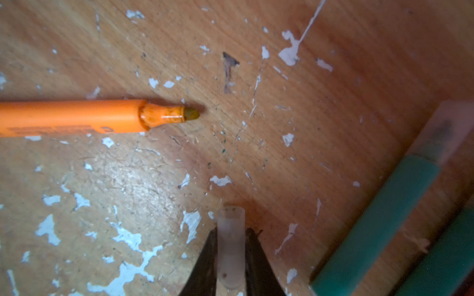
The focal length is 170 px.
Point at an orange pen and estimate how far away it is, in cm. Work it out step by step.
Pixel: (65, 122)
Edge pixels: (99, 100), (99, 132)
Span in the image = 132 - 100 = 32 px
Real span ≈ 1.5 cm
Distance from the camera = focal length · real span / span in the image = 170 · 1.5 / 32 = 8.0 cm
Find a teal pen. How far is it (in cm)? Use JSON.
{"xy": [331, 278], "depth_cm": 9.5}
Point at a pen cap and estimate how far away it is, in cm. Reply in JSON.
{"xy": [234, 220], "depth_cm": 8.8}
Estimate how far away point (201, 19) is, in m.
0.087
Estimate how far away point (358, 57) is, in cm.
9.3
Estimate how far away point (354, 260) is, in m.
0.093
